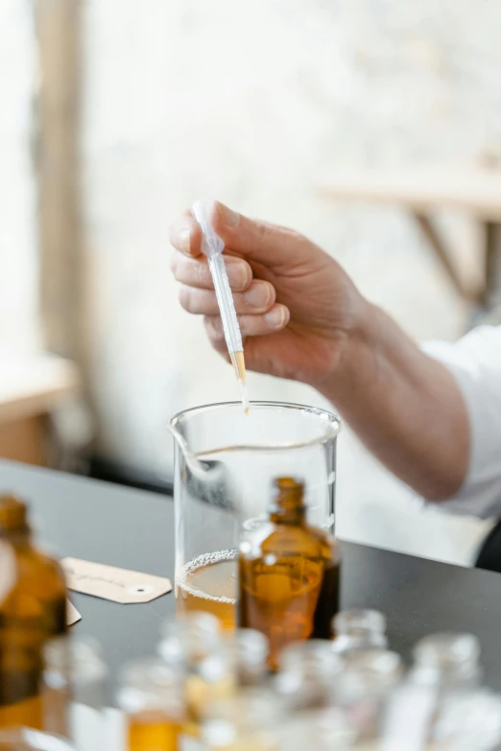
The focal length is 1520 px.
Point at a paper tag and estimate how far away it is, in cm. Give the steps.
Position in the image: (113, 582)
Endpoints: (64, 573), (169, 591)
Span in the image = sqrt((169 - 64)^2 + (591 - 573)^2) = 107 px
True span ≈ 6.2 cm
Depth = focal length * true span / span in the image = 1520 * 6.2 / 107 = 88.1 cm
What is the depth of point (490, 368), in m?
1.218
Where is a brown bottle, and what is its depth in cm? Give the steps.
Position in the image: (288, 574)
Endpoints: (274, 669), (290, 478)
Span in the image = sqrt((290 - 274)^2 + (669 - 478)^2) = 192 px
True span ≈ 9.2 cm
Depth = focal length * true span / span in the image = 1520 * 9.2 / 192 = 72.8 cm
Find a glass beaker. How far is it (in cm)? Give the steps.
Position in the image: (242, 488)
Endpoints: (177, 607), (292, 404)
Span in the image = sqrt((292 - 177)^2 + (607 - 404)^2) = 233 px
True span ≈ 12.1 cm
Depth = focal length * true span / span in the image = 1520 * 12.1 / 233 = 78.9 cm
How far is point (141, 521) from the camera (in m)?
0.982
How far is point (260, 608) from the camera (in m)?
0.723
